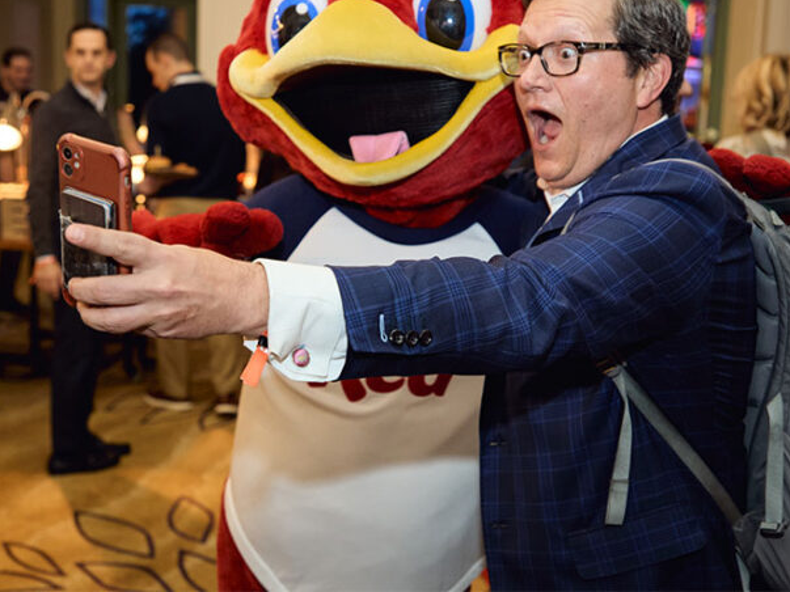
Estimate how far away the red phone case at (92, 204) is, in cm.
88.7
